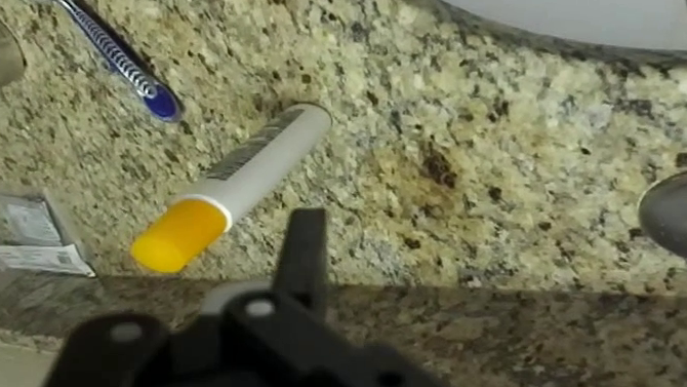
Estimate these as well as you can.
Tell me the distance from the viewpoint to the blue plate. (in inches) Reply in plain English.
I don't see a blue plate.
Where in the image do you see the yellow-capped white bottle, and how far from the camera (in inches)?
(265, 170), 13.9 inches
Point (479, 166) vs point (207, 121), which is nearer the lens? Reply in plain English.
Looks like point (479, 166).
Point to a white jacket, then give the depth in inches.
I don't see the white jacket anywhere in the frame.
